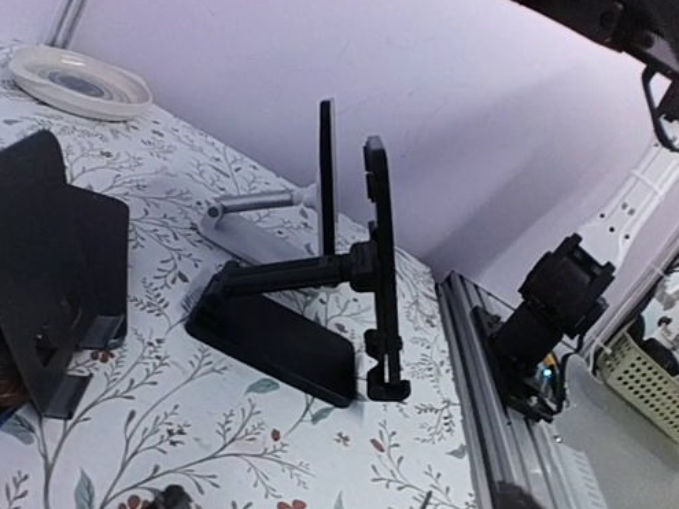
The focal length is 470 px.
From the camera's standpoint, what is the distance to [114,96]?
0.51 meters

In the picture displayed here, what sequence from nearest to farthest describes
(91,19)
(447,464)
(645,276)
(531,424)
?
(447,464) → (531,424) → (91,19) → (645,276)

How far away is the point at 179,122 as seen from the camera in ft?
1.93

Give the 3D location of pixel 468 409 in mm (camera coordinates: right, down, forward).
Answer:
(108, 128, 365)

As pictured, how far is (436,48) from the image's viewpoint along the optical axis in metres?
0.59

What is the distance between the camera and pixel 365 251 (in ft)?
0.87

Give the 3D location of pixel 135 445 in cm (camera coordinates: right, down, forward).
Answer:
(-8.9, 8.2, 17.8)

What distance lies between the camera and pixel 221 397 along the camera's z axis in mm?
233

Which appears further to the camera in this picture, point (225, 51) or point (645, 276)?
point (645, 276)

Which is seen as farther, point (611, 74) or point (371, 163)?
point (611, 74)

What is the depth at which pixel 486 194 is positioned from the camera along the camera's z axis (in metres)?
0.65

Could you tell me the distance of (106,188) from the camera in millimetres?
344

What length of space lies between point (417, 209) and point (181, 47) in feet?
1.38

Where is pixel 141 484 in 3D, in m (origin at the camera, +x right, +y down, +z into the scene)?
(-0.081, 0.093, 0.163)

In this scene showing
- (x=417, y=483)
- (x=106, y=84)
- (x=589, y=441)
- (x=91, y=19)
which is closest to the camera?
(x=417, y=483)

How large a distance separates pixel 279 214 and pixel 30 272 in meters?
0.36

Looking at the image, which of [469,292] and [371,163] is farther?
[469,292]

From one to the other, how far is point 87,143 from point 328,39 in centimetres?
35.7

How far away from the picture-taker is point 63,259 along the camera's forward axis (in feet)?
0.57

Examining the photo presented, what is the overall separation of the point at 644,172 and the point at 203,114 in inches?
22.88

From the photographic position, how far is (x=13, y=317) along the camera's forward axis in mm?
135

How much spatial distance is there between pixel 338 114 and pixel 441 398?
1.382 ft

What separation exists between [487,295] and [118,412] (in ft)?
1.96
